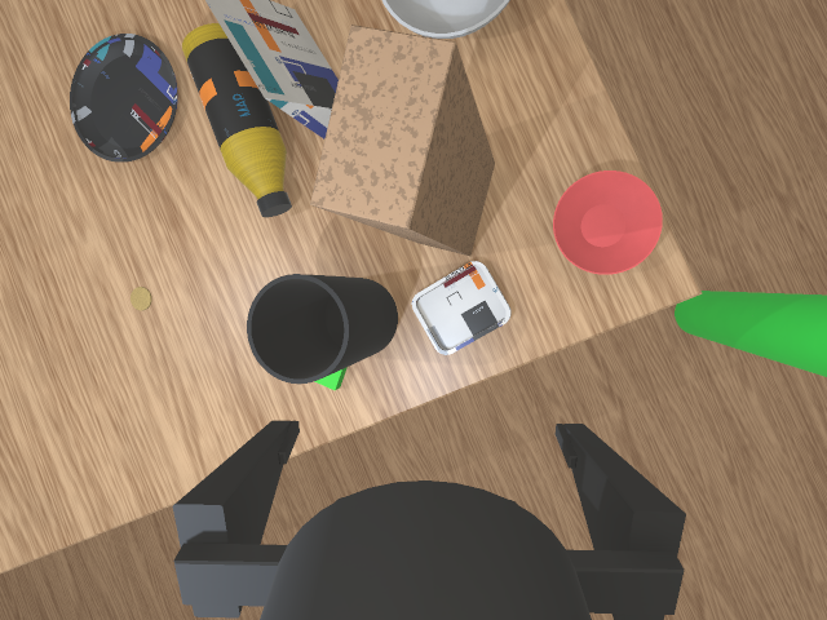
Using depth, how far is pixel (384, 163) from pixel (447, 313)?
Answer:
25.9 cm
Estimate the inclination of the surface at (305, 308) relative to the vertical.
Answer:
0°
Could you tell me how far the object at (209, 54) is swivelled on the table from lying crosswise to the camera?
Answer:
68°
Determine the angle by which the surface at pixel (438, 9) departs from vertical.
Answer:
87°
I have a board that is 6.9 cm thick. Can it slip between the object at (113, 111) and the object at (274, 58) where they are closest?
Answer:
Yep
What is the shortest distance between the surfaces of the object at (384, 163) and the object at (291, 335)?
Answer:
5.3 cm
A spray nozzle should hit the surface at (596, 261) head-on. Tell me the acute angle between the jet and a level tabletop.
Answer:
46°
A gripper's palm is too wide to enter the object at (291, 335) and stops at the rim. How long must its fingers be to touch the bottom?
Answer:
13.9 cm
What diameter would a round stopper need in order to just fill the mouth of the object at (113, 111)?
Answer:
12.4 cm
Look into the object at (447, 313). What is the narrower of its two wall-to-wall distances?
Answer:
5.7 cm
